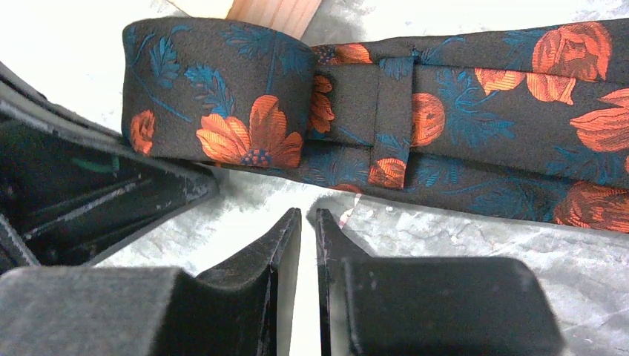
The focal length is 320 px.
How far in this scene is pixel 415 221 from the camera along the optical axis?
0.137 metres

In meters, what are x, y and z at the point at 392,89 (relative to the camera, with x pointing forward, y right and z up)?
(0.119, 0.027, 0.032)

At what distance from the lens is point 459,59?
120 millimetres

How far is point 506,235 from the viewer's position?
0.405ft

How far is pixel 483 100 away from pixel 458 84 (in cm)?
1.0

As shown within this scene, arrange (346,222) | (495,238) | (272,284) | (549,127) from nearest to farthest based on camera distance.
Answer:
(272,284) < (549,127) < (495,238) < (346,222)

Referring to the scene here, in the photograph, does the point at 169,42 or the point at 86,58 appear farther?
the point at 86,58

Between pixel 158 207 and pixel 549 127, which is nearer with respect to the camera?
pixel 549 127

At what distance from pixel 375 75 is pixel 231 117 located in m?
0.058

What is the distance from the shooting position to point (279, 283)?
0.081 meters

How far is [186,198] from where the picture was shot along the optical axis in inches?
6.43

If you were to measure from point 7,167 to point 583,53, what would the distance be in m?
0.201

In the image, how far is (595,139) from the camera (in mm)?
100

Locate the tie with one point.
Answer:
(460, 126)

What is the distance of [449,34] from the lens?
12.6cm

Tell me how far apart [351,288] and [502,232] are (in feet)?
0.377

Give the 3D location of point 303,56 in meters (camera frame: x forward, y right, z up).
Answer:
(0.114, -0.006, 0.042)

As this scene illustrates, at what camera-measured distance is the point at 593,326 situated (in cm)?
11.4
